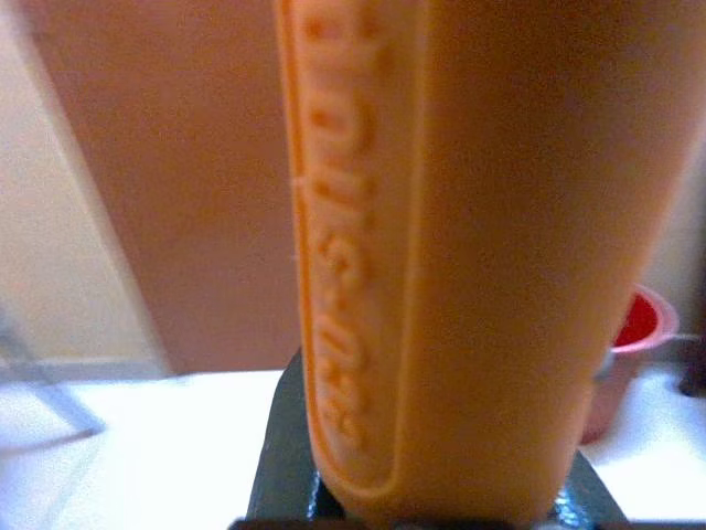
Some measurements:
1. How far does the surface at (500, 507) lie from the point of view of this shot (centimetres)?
6.1 centimetres
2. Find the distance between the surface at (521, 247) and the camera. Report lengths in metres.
0.047 metres
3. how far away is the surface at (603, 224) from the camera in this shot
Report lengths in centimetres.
4.6 centimetres
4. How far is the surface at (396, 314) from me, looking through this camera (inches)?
2.1 inches
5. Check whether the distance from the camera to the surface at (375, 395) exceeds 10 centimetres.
no
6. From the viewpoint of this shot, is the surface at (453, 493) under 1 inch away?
no
